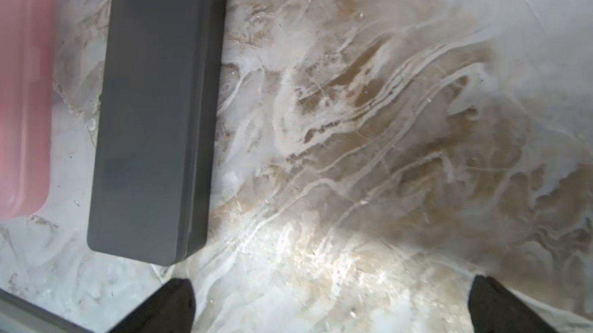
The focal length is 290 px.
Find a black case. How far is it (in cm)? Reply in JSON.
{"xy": [151, 182], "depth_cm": 17.8}
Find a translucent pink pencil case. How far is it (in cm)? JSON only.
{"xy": [3, 129], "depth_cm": 21.9}
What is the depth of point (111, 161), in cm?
18.7
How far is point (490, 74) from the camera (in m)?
0.158
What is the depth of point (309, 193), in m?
0.179
